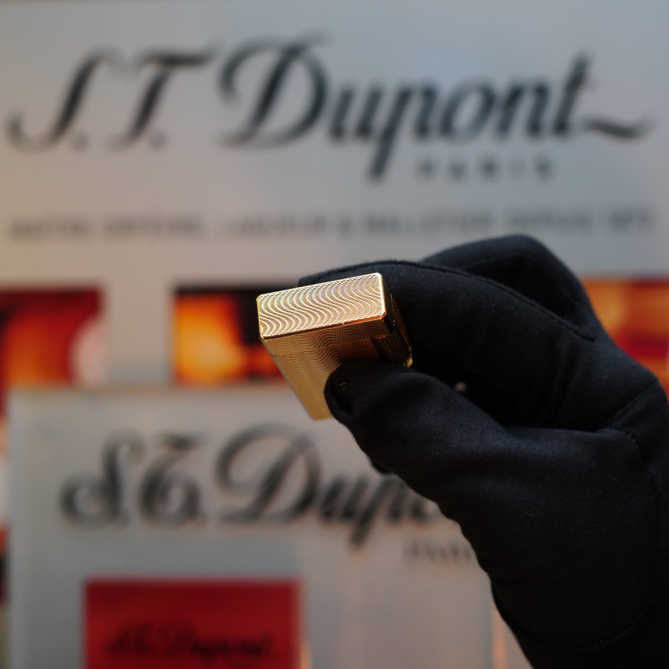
Query: the gold lighter how wide
Result: The gold lighter is roughly 3.6 cm across.
